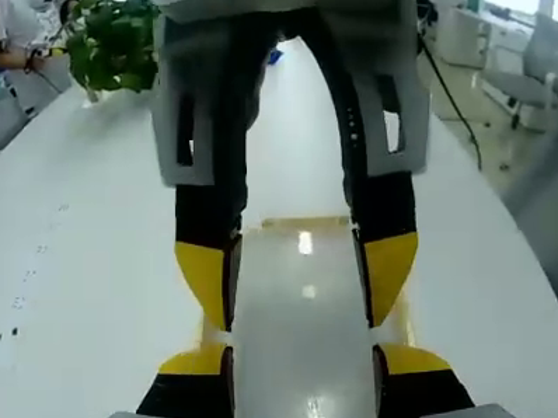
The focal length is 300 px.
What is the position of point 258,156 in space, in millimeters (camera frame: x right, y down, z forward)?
(-28, -70, 395)

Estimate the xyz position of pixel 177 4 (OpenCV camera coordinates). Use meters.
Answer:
(-0.031, -0.059, 0.069)

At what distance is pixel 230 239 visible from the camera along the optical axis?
111 millimetres

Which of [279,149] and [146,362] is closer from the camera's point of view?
[146,362]

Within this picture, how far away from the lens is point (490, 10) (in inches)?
102.02

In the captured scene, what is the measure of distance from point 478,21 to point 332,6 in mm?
3763

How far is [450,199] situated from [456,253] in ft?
0.258

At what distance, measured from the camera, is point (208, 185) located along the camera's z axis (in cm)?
10.3

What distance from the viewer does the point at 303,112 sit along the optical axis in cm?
47.5

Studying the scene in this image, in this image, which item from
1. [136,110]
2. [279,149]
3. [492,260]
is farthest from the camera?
[136,110]

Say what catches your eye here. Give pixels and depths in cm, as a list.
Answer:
- white table (55, 292): 26.0 cm
- potted plant (112, 42): 44.6 cm
- food container (303, 347): 21.0 cm
- yellow latches (400, 317): 21.6 cm

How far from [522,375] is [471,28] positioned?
147.50 inches

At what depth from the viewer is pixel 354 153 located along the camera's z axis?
0.316 feet

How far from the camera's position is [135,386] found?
191mm

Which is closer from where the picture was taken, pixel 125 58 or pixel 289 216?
pixel 289 216

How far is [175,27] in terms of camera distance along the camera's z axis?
8.3cm

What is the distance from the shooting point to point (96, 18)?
0.411 meters

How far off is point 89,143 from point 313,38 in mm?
581
